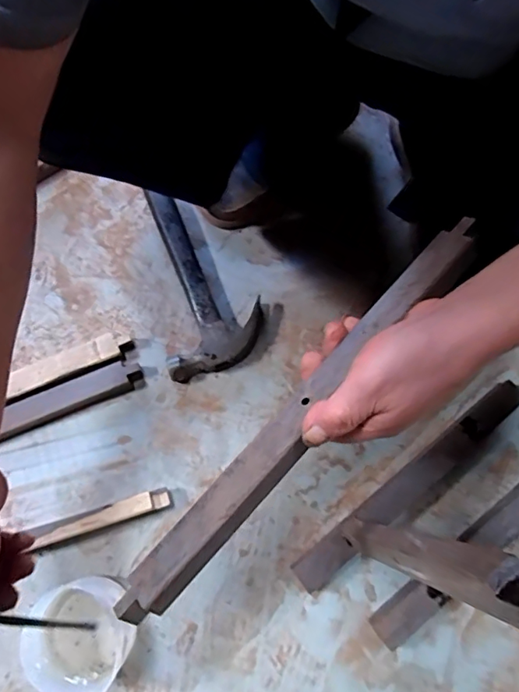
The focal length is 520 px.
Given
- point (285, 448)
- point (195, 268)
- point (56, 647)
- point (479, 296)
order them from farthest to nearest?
point (195, 268) > point (56, 647) > point (285, 448) > point (479, 296)

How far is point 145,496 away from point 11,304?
291mm

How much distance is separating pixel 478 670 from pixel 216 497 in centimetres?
40.2

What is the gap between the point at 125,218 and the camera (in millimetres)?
674

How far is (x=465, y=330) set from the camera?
0.999 ft

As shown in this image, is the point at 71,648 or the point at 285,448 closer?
the point at 285,448

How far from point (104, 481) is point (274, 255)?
1.113 feet

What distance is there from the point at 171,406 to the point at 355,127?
466 millimetres

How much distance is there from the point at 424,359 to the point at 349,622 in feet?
1.243

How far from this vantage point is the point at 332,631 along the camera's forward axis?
555mm

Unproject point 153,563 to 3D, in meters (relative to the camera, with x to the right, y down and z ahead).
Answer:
(-0.069, 0.142, 0.344)

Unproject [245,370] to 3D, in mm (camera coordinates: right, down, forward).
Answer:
(-17, 30, 629)

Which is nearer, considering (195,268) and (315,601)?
(315,601)

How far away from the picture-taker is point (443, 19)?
28.3 cm

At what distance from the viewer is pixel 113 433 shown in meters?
0.601

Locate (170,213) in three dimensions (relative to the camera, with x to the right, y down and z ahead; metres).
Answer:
(-0.110, -0.163, 0.639)

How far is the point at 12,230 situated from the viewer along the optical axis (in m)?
0.310

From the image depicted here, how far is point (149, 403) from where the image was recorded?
0.611 m

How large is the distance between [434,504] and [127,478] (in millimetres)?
346

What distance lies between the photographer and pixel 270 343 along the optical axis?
630 mm

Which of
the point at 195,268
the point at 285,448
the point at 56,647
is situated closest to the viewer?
the point at 285,448

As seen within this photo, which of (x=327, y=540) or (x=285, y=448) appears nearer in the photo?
(x=285, y=448)

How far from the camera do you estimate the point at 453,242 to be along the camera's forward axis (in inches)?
14.84
